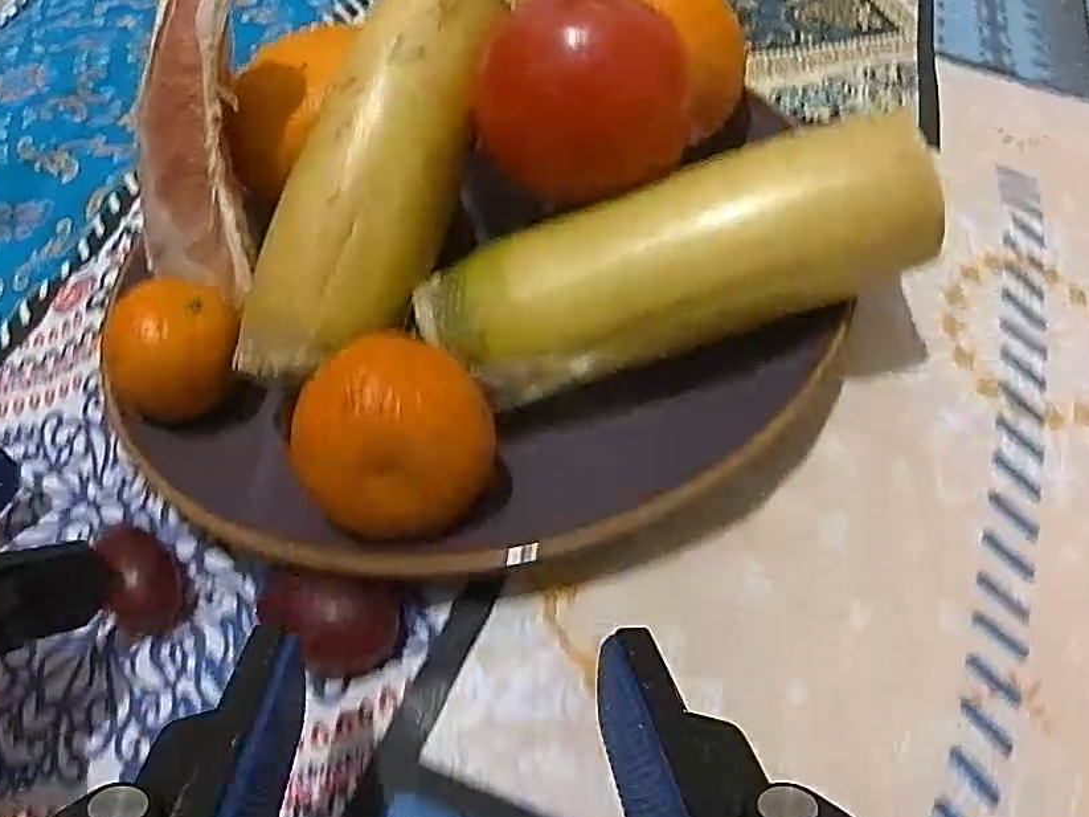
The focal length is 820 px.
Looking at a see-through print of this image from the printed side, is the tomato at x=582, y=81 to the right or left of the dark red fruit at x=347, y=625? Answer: right
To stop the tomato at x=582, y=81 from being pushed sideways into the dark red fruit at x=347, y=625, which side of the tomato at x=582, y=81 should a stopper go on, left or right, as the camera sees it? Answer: left
